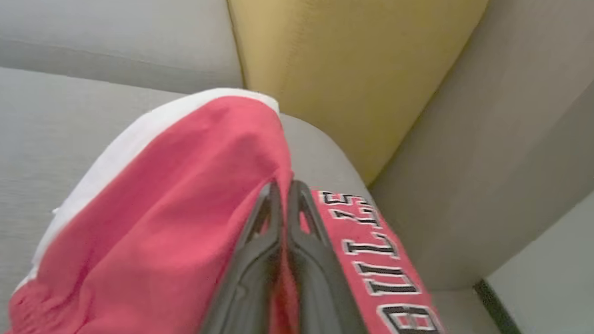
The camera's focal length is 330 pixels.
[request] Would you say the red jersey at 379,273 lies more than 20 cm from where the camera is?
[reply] yes
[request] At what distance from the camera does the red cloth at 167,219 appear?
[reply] ~9.7 cm
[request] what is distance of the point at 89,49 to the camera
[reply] ~45.4 cm
